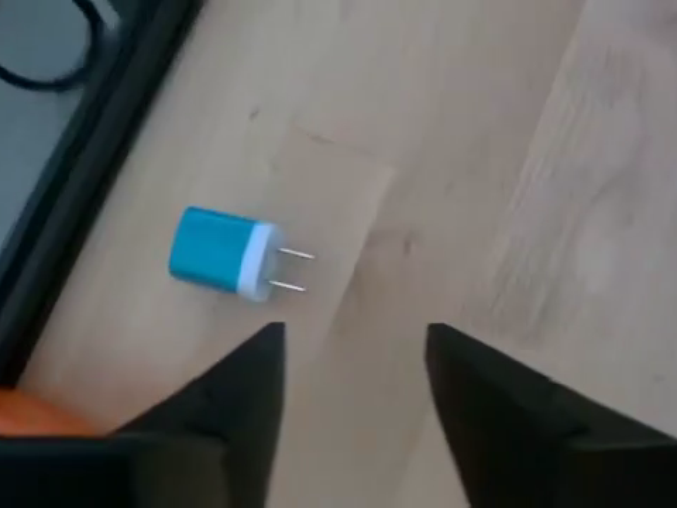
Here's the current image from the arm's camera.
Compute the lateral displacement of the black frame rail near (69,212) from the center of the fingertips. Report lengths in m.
Measured sideways from the fingers, the position of the black frame rail near (69,212) is 0.108m left.
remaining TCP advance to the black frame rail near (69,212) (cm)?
The approach-axis offset between the TCP and the black frame rail near (69,212) is 8.2cm.
